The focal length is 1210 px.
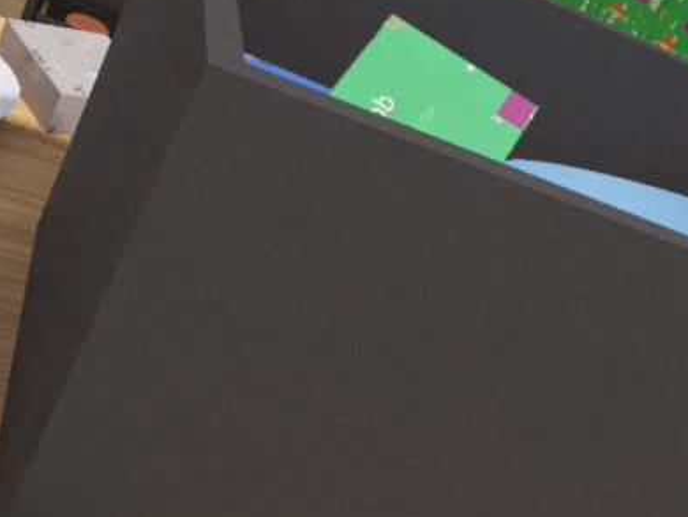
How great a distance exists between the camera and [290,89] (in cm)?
33.9

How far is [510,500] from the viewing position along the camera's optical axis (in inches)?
16.91

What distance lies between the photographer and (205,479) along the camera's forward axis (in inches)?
16.01

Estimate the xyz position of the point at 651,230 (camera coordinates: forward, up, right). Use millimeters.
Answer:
(379, 9, 98)

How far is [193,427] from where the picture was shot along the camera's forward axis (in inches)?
15.53

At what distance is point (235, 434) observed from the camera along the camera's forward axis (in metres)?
0.398

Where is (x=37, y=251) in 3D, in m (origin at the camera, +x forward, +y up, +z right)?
(0.594, 0.003, -0.149)

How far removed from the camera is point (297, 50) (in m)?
0.595

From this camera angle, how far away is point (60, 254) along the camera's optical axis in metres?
0.500

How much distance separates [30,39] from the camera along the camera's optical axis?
0.758m

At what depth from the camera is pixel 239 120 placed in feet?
1.109
